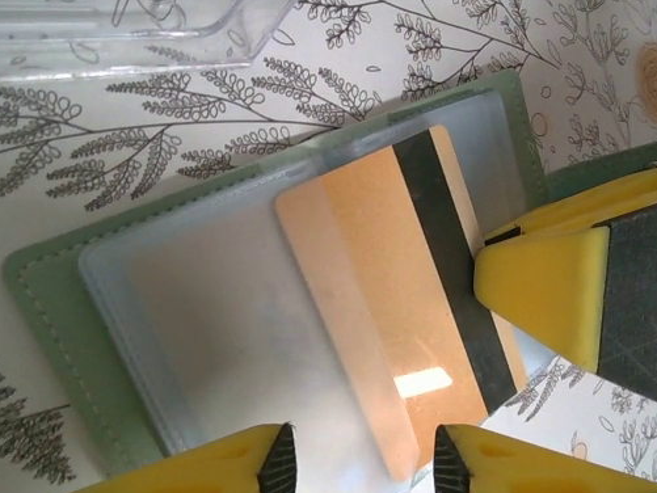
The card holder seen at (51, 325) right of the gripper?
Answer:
nope
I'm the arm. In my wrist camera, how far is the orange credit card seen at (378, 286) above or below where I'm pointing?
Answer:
0.8 centimeters up
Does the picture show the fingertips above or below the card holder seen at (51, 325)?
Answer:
below
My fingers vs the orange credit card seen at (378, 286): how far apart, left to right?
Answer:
0.4 centimeters right
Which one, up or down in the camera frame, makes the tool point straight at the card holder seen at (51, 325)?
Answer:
up
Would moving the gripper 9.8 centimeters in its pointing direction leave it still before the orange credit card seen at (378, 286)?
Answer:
nope
